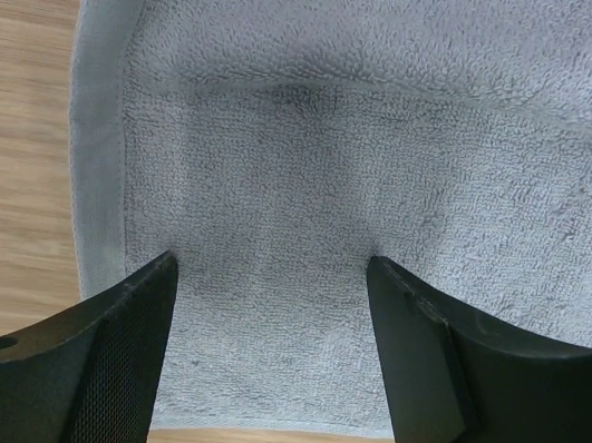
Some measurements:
Between the spot at <21, 323> and the spot at <429, 52>, what's the distance, in cm? Format: JSON
Answer: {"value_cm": 16.9}
Between the spot at <302, 387> and the spot at <481, 371>, what's the distance, in cm? Format: JSON
Answer: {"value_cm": 12.1}
Between the spot at <240, 381> and the spot at <19, 321>, what's the distance, in cm? Format: JSON
Answer: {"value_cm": 8.7}
Which lies at a shorter distance from the camera: the spot at <240, 381> or the spot at <429, 52>? Format: JSON
Answer: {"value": "spot at <429, 52>"}
Is the spot at <21, 323> at less than 7 centimetres from the camera? Format: JSON
Answer: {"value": false}
